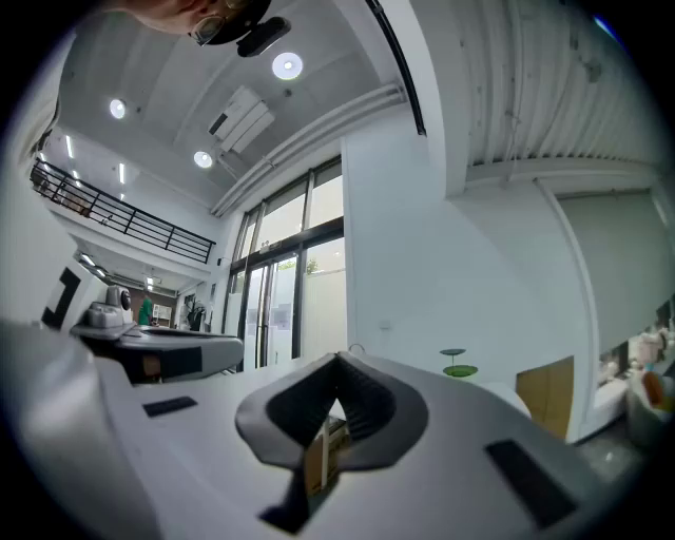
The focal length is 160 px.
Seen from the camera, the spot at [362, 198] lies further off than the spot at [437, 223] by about 0.54 metres.
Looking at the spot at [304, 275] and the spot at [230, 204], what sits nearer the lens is the spot at [304, 275].
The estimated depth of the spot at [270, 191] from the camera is 3.93 metres.
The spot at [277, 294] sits 2.65 metres from the camera.
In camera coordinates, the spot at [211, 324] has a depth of 3.08 metres.
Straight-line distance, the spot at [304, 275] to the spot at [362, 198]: 1.42 metres.
